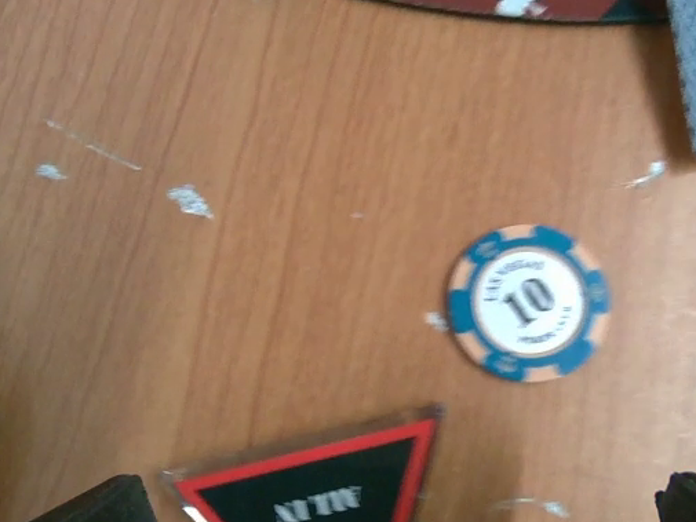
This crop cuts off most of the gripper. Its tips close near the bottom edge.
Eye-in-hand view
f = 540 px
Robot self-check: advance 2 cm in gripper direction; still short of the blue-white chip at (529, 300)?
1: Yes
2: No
1

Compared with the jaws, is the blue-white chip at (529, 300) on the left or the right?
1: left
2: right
2

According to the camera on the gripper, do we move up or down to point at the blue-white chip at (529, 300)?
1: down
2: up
2

